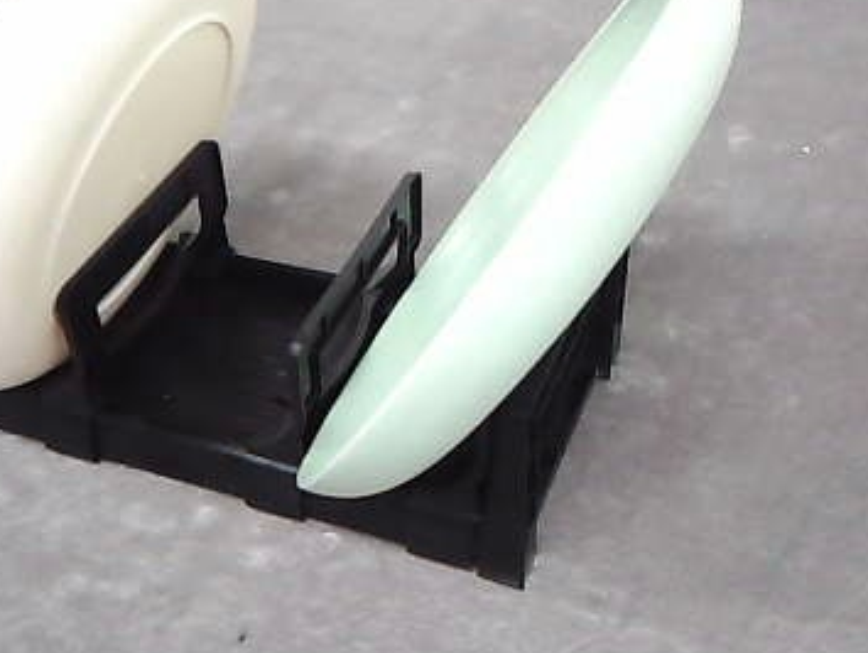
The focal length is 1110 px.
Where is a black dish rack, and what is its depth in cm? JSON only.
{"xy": [207, 386], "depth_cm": 43.6}
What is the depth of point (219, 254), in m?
0.465
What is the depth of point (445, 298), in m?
0.391
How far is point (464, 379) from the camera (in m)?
0.263
